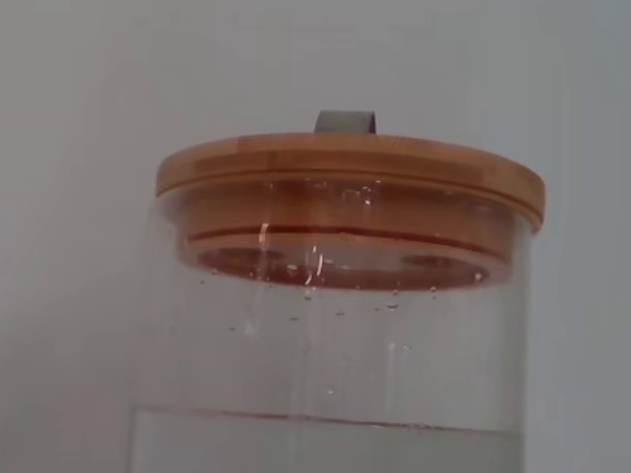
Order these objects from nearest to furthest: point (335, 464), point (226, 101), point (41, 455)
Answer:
point (335, 464) → point (41, 455) → point (226, 101)

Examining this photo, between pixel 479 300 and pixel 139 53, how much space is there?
0.226m

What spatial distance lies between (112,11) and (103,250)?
121 mm

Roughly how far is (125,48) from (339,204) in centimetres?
20.5

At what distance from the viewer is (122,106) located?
444mm

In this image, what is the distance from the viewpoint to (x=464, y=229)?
305 mm

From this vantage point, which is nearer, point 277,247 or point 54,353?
point 277,247

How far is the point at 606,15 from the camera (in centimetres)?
53.3

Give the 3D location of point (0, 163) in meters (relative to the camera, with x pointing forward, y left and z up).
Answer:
(0.421, 0.146, 0.034)

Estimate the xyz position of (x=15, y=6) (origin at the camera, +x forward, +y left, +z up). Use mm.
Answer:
(441, 144, 110)

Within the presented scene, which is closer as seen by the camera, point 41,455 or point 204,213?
point 204,213

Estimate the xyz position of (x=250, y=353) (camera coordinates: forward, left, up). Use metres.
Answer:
(0.294, 0.021, -0.038)

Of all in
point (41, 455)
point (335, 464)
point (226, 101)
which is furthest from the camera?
point (226, 101)

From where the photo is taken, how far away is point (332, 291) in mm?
292

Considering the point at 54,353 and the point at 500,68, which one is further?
the point at 500,68

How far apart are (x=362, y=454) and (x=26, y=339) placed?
0.191 meters

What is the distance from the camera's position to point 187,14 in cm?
46.5

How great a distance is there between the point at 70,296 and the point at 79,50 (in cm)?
12.1

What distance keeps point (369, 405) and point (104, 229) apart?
0.191 meters

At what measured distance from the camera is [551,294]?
19.07 inches

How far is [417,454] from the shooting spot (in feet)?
0.939

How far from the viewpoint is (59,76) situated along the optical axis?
0.439 metres

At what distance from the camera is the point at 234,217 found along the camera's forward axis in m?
0.303
